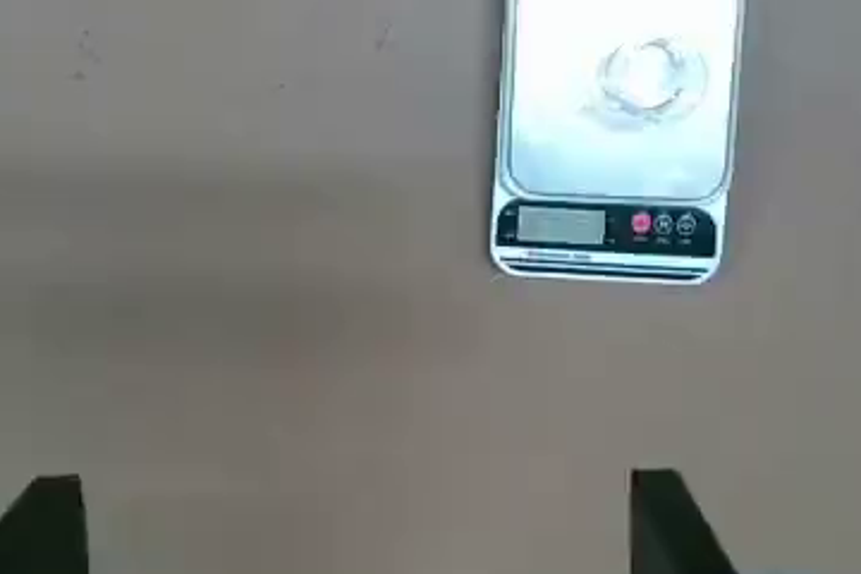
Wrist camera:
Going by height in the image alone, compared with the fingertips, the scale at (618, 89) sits higher.
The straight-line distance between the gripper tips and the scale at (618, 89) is 0.444 metres.
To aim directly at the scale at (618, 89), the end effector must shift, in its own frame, up.
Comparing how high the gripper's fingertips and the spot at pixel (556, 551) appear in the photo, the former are higher.
